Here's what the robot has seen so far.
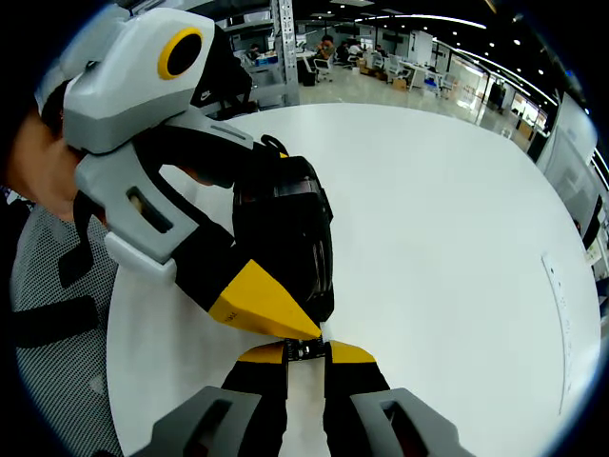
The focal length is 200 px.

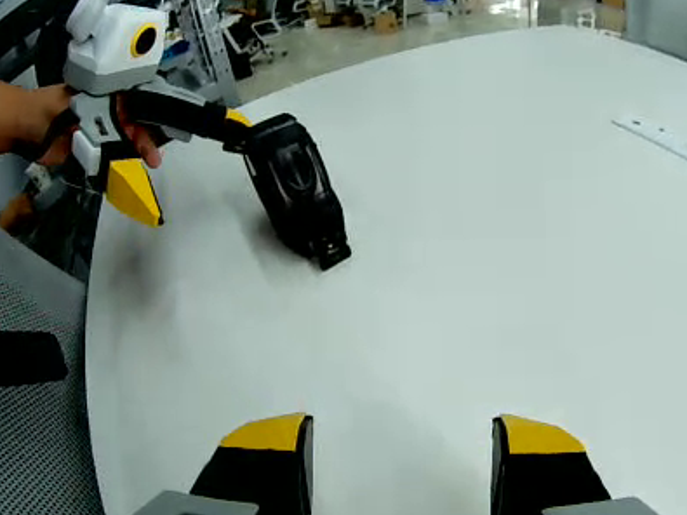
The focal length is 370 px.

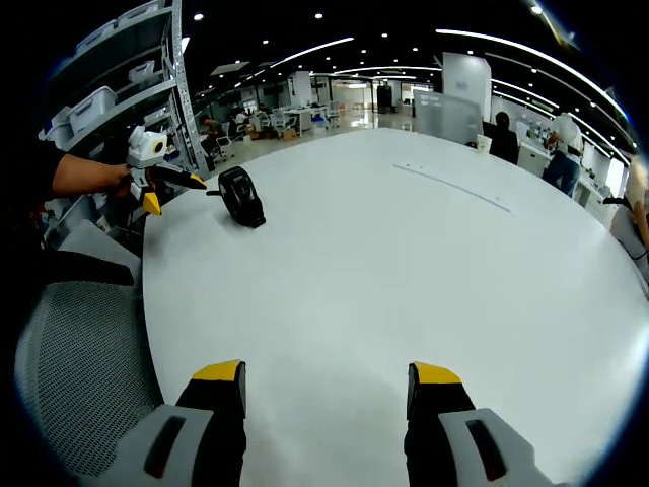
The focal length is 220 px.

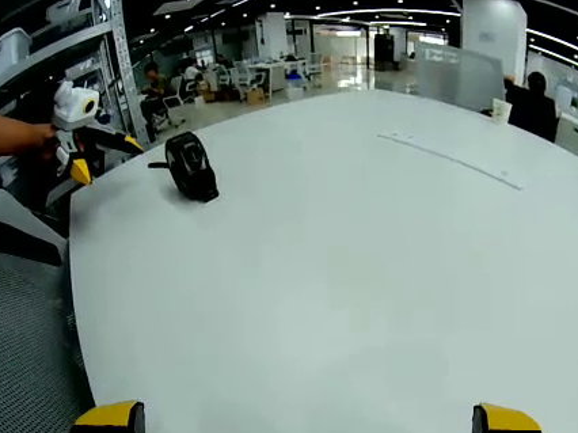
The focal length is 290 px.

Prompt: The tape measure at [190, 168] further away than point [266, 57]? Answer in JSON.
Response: {"answer": false}

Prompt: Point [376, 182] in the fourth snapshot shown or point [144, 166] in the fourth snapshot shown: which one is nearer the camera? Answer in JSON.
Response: {"answer": "point [376, 182] in the fourth snapshot shown"}

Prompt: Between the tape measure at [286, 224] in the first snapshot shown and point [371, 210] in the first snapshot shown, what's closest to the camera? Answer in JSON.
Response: {"answer": "tape measure at [286, 224] in the first snapshot shown"}

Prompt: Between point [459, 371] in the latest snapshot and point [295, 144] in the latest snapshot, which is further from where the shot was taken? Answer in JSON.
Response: {"answer": "point [295, 144] in the latest snapshot"}

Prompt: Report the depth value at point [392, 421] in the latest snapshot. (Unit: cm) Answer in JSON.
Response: {"answer_cm": 13.4}

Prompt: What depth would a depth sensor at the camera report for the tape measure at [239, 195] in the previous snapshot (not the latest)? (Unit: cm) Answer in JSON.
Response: {"answer_cm": 30.9}

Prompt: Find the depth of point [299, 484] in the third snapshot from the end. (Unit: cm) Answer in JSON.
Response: {"answer_cm": 7.3}

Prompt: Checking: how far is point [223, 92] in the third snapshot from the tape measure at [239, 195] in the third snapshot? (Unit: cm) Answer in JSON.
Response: {"answer_cm": 679.9}

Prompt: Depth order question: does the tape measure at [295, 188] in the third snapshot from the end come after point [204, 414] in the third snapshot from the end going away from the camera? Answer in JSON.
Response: {"answer": true}

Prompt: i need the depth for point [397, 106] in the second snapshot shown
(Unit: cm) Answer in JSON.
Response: {"answer_cm": 41.8}

